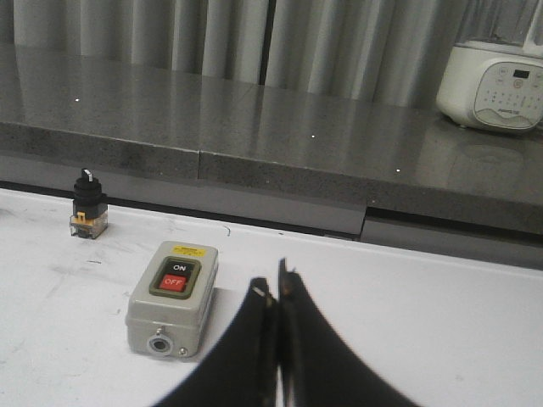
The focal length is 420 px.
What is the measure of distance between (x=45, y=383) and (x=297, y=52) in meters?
0.955

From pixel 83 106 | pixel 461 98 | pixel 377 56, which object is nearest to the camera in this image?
pixel 83 106

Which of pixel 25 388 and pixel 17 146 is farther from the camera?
pixel 17 146

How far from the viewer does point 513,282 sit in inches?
20.39

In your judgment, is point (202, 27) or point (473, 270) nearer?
point (473, 270)

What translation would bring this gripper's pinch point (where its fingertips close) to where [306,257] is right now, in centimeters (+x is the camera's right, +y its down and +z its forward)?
(4.3, 4.5, 38.8)

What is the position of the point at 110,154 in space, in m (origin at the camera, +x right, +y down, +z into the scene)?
(-0.198, -0.049, 0.526)

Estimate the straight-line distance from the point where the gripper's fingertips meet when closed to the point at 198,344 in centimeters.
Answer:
24.3

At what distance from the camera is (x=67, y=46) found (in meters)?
1.138

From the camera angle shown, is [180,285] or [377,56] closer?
[180,285]

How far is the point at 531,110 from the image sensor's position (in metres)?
0.851

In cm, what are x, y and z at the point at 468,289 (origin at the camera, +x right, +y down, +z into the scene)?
(23.2, 11.1, 48.9)

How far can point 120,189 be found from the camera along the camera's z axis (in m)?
0.555

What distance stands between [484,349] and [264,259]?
0.238m

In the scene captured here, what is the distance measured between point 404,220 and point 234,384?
0.518m

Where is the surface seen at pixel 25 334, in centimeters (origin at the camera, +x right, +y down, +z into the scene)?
(-19.4, 11.2, 33.5)

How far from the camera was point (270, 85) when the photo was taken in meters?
1.099

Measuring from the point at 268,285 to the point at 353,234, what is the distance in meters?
0.476

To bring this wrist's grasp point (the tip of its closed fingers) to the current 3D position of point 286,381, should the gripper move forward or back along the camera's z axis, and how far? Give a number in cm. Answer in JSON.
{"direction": "back", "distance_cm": 3.0}

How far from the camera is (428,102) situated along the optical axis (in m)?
1.121

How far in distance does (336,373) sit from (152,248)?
432 mm

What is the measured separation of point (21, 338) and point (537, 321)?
0.496 m

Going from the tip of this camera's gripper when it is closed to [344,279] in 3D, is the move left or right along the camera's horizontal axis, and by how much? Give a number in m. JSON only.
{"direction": "right", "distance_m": 0.082}

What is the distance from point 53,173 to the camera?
0.554 metres

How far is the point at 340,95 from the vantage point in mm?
1118

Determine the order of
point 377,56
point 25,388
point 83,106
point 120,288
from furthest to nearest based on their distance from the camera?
point 377,56
point 83,106
point 120,288
point 25,388

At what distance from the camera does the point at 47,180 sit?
559mm
